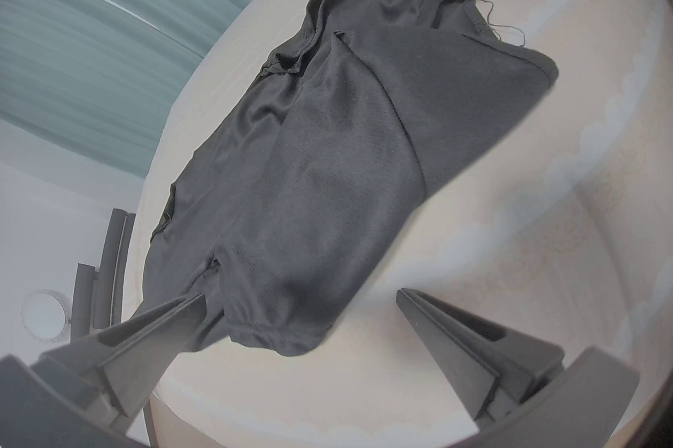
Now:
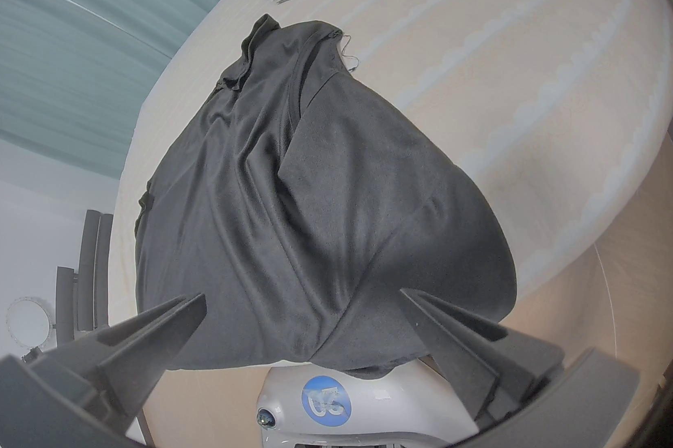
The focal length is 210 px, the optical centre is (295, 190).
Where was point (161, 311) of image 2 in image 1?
on the gripper
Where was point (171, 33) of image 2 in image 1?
[204, 31]
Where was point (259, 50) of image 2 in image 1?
[336, 13]
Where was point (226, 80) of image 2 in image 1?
[280, 58]
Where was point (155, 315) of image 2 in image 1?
on the gripper
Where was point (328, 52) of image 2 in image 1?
[464, 18]
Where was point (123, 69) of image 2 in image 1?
[153, 68]
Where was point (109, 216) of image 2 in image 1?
[132, 216]
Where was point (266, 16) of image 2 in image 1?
out of view
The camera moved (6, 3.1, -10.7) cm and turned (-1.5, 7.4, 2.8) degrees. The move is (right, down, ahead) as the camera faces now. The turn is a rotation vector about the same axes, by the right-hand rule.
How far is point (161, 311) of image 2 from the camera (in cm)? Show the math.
Same point in image 1: it moves with the camera, so can't triangulate
Depth ≈ 6.6 cm
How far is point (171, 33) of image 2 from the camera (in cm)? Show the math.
Same point in image 1: (204, 31)
Lens distortion: too large to triangulate
Depth ≈ 112.1 cm
